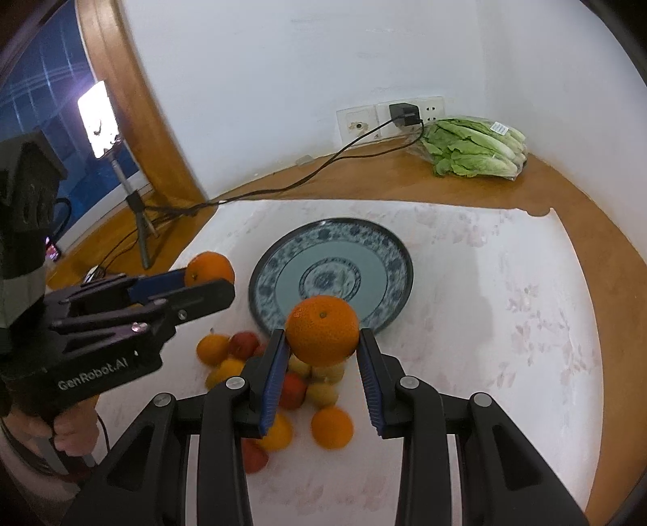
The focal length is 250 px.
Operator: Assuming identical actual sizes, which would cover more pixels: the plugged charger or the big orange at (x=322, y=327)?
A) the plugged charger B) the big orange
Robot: B) the big orange
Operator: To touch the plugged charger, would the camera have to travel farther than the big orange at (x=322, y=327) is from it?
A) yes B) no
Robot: A) yes
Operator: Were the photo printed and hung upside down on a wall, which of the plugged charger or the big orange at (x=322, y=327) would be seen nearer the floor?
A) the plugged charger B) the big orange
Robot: A) the plugged charger
